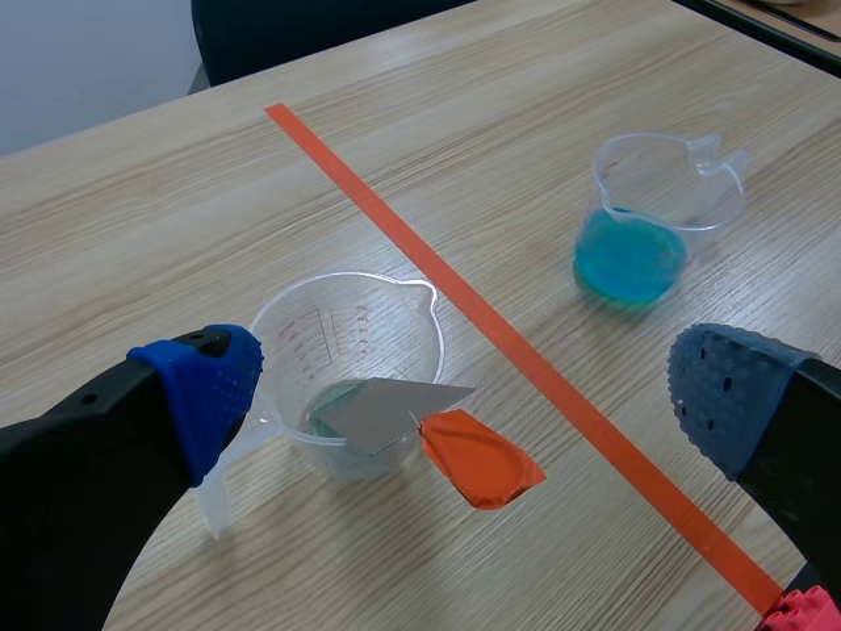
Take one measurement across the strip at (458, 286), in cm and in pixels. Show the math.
Physical size: about 53.1 cm
Endpoints: (278, 104), (773, 604)
Size in the image = sqrt((773 - 278)^2 + (604 - 104)^2) = 704 px
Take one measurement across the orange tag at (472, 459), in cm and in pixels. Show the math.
Physical size: about 1.8 cm
Endpoints: (449, 480), (499, 435)
Size in the image = sqrt((499 - 449)^2 + (480 - 435)^2) = 67 px
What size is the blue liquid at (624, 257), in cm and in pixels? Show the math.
Physical size: about 7.1 cm
Endpoints: (577, 242), (678, 275)
Size in the image = sqrt((678 - 577)^2 + (275 - 242)^2) = 106 px
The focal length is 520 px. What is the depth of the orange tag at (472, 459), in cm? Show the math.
Depth = focal length * physical size / size in the image = 520 * 1.8 / 67 = 14.0 cm
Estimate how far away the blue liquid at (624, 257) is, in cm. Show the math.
Depth = focal length * physical size / size in the image = 520 * 7.1 / 106 = 34.8 cm
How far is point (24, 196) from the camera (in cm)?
41.3
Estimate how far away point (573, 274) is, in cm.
38.5
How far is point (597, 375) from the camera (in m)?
0.34
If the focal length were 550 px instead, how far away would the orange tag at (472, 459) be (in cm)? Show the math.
Depth = focal length * physical size / size in the image = 550 * 1.8 / 67 = 14.8 cm
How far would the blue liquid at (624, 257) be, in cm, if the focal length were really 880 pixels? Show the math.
Depth = focal length * physical size / size in the image = 880 * 7.1 / 106 = 58.9 cm
